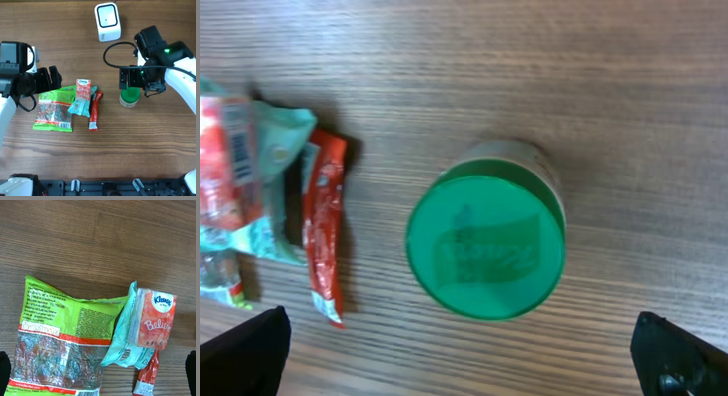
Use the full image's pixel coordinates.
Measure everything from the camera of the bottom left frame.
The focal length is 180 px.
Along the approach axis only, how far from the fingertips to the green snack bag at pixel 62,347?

110 millimetres.

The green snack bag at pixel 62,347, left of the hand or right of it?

Left.

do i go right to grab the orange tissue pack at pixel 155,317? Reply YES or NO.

YES.

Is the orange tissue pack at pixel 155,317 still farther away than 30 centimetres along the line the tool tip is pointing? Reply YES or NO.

NO.

